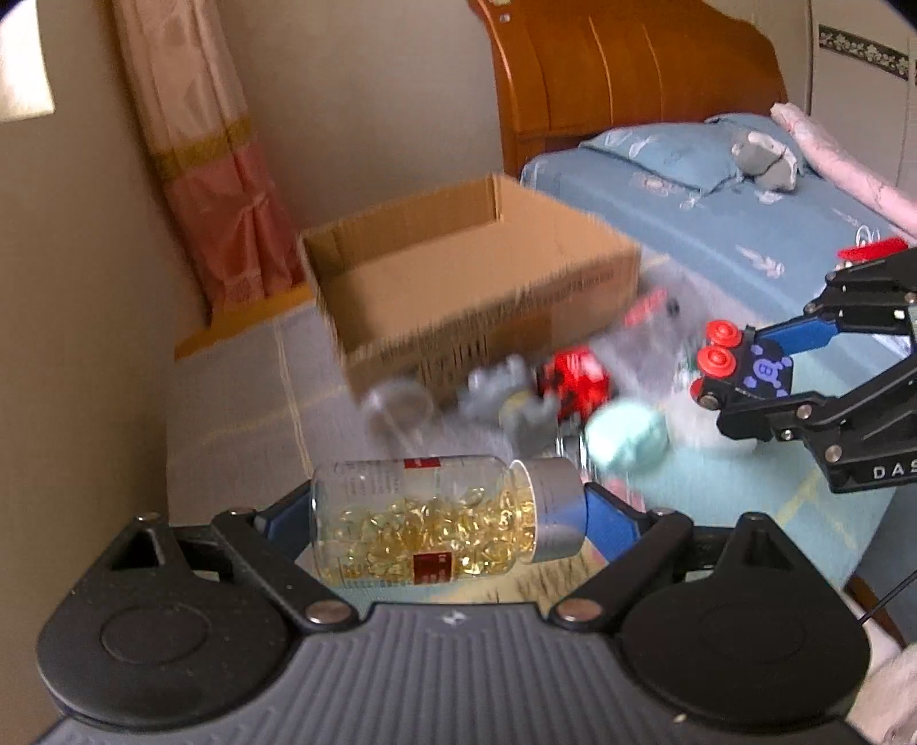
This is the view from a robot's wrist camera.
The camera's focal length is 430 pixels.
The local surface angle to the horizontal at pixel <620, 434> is 6°.
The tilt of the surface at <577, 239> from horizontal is 90°.
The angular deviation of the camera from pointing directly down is 47°.
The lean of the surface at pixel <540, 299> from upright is 1°.
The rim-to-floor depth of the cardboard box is 63 millimeters.
